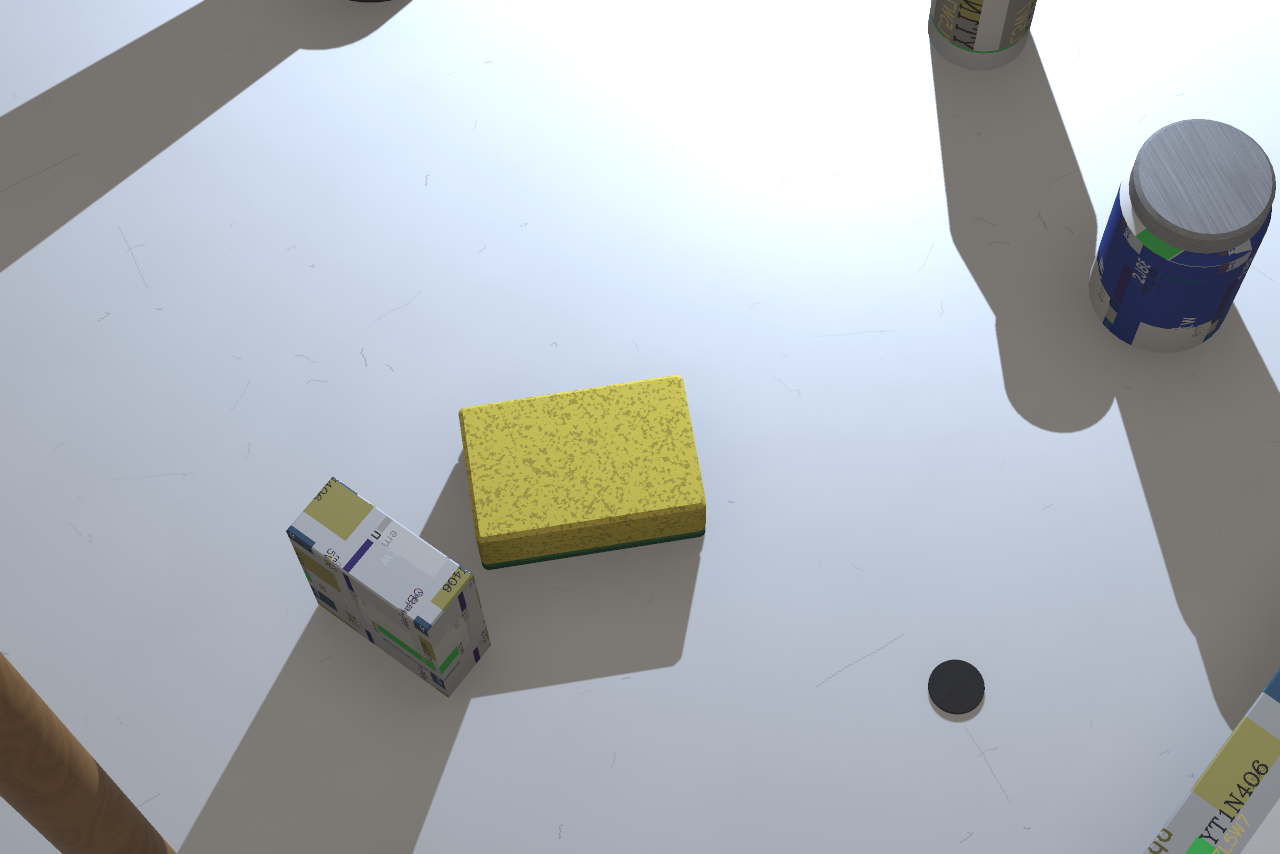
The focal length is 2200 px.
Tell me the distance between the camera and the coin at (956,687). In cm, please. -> approx. 94.8cm
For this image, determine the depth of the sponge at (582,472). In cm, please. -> approx. 95.8cm
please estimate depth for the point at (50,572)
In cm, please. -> approx. 98.1cm
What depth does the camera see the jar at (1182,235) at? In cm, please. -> approx. 92.1cm
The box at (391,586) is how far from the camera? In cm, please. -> approx. 88.2cm
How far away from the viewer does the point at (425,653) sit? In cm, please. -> approx. 90.9cm
